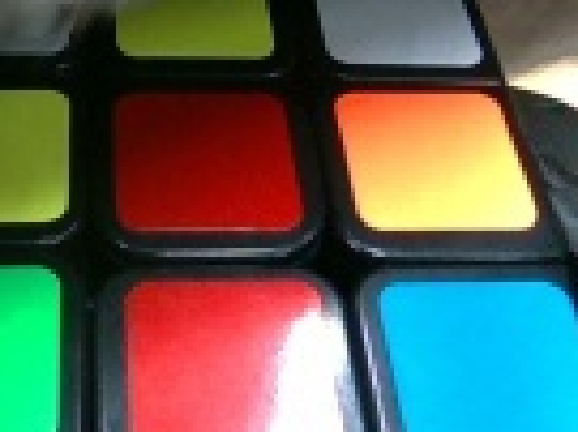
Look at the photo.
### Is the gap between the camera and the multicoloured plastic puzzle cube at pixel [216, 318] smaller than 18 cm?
yes

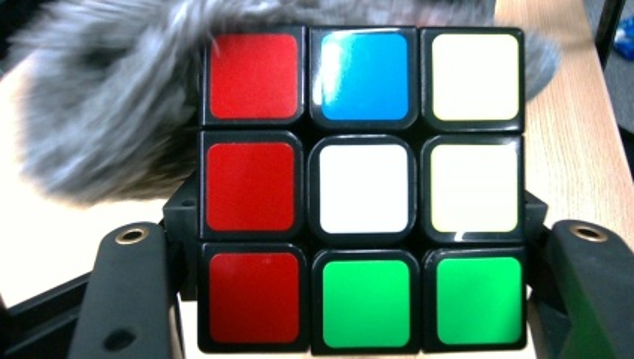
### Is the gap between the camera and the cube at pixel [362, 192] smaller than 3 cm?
no

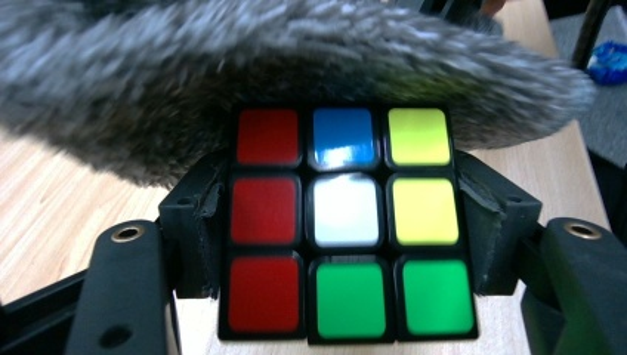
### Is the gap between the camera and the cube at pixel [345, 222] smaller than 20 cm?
yes

